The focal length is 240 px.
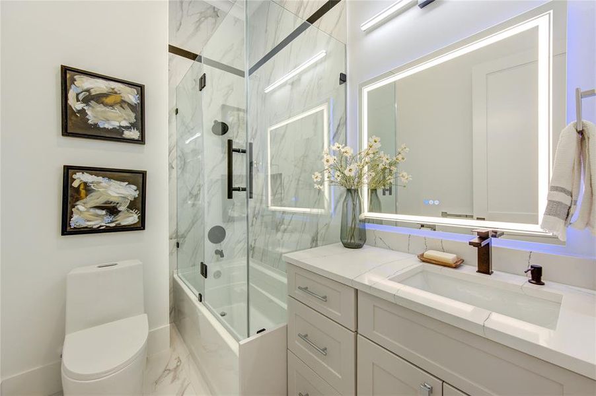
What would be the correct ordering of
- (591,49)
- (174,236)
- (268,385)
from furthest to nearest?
(174,236)
(268,385)
(591,49)

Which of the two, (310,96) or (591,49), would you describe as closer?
(591,49)

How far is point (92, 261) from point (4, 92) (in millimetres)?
1139

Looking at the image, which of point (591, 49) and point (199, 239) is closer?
point (591, 49)

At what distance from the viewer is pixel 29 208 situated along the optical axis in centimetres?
150

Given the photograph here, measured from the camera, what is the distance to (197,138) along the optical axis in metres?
2.10

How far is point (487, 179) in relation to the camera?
1.18 meters

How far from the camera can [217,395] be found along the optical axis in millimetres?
1472

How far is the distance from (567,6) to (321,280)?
1527 millimetres

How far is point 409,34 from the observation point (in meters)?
1.46

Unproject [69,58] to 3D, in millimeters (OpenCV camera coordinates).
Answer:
(-1520, -928, 1605)

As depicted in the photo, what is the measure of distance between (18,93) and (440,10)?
251cm

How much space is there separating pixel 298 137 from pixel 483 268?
1277 millimetres

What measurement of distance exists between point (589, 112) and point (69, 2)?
2.89 m

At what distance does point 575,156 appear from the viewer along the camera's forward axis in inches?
33.1

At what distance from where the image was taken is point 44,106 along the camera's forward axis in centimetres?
153

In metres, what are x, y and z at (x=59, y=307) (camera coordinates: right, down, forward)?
(-1.57, 0.73, 1.59)

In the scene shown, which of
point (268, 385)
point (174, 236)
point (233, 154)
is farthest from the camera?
point (174, 236)

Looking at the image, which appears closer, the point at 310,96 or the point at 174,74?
the point at 310,96

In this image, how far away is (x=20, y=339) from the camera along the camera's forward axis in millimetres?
1489

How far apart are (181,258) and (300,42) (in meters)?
2.15

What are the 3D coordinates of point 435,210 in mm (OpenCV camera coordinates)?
(774, 69, 1365)

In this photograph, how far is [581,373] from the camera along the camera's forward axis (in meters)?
0.53
